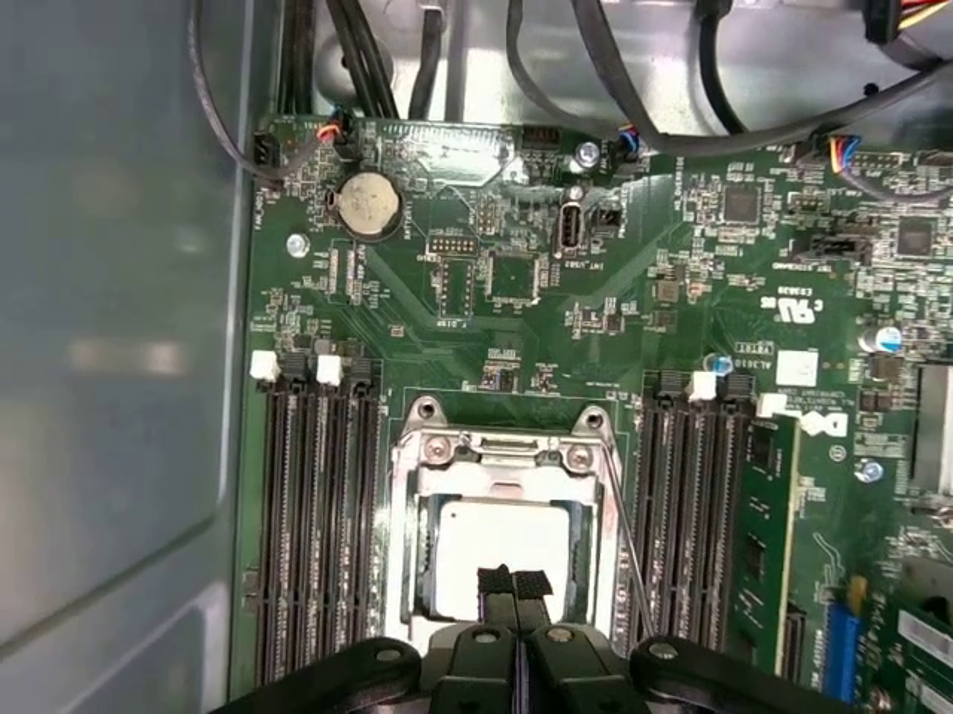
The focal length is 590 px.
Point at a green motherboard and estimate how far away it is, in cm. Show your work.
Position in the image: (462, 275)
Edge pixels: (244, 406), (917, 421)
Size in pixels = √((917 − 244)² + (421 − 406)²) = 673 px
True size ≈ 22.5 cm
Depth = focal length × true size / size in pixels = 590 × 22.5 / 673 = 19.7 cm
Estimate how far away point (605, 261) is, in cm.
19.5
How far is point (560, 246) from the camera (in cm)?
18.3
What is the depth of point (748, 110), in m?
0.205
